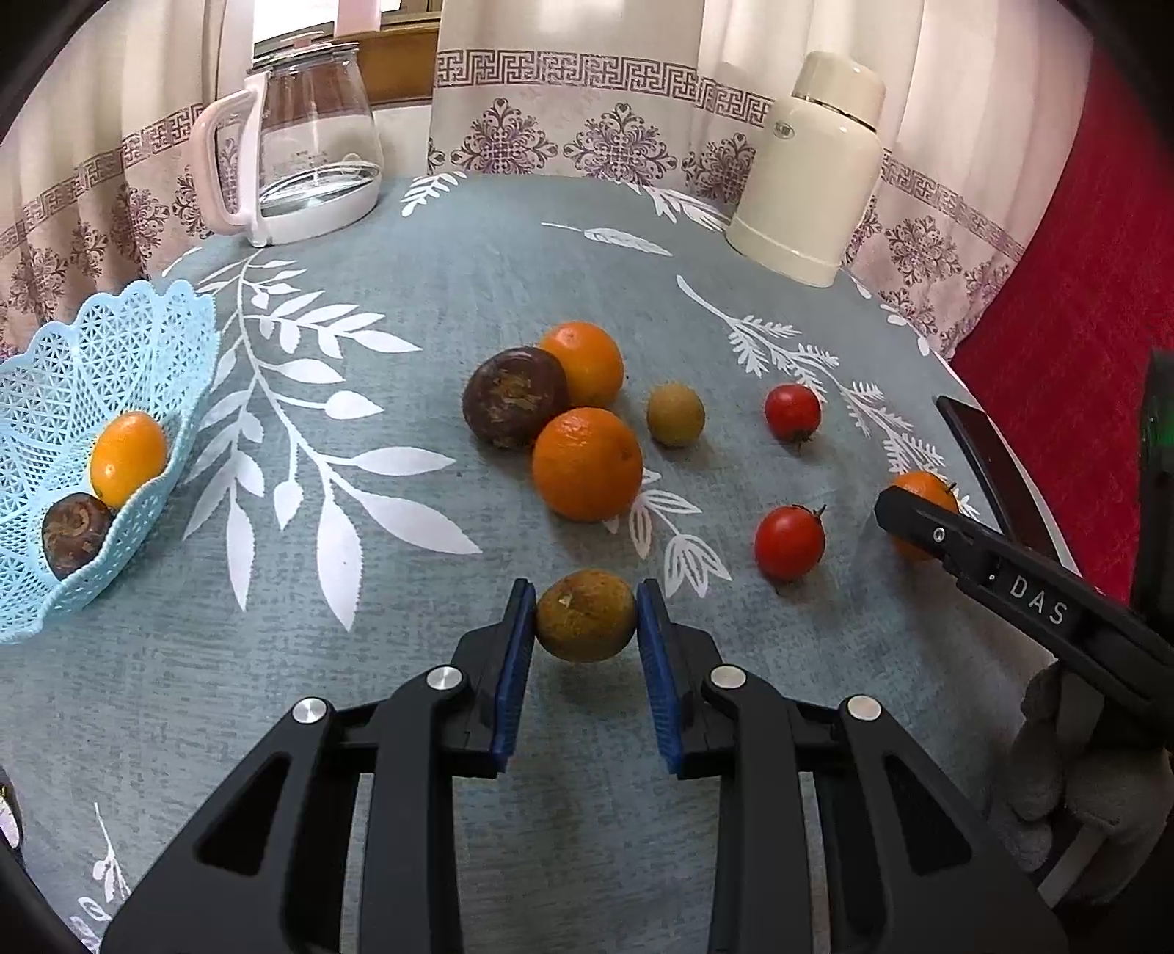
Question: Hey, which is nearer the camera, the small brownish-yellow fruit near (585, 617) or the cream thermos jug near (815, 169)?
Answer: The small brownish-yellow fruit.

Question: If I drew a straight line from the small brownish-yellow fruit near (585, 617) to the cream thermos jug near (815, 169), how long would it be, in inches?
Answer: 16.6 inches.

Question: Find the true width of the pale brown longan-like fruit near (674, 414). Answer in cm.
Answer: 2.6 centimetres.

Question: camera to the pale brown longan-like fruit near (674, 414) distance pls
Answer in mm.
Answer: 185 millimetres.

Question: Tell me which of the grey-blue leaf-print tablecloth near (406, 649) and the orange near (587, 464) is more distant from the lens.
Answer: The orange.

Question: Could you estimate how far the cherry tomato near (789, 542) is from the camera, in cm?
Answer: 15.0 centimetres.

